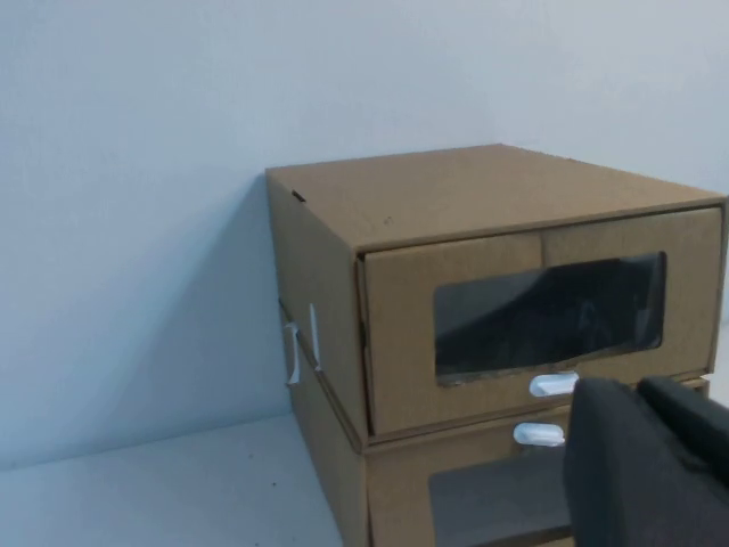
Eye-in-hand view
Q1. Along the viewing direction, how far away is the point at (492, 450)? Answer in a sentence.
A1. The distance between the lens and the point at (492, 450) is 42.2 centimeters.

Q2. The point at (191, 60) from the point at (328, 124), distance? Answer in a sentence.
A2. The vector from the point at (191, 60) to the point at (328, 124) has a length of 11.9 centimeters.

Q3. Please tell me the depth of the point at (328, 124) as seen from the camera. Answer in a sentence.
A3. The distance from the camera to the point at (328, 124) is 58.5 centimeters.

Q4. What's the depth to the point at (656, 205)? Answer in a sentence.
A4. The point at (656, 205) has a depth from the camera of 39.1 centimeters.

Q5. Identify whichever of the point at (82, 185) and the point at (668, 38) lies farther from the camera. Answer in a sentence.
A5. Of the pair the point at (82, 185) and the point at (668, 38), the one farther out is the point at (668, 38).

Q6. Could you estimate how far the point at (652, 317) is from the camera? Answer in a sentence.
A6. The camera is separated from the point at (652, 317) by 41.7 centimeters.

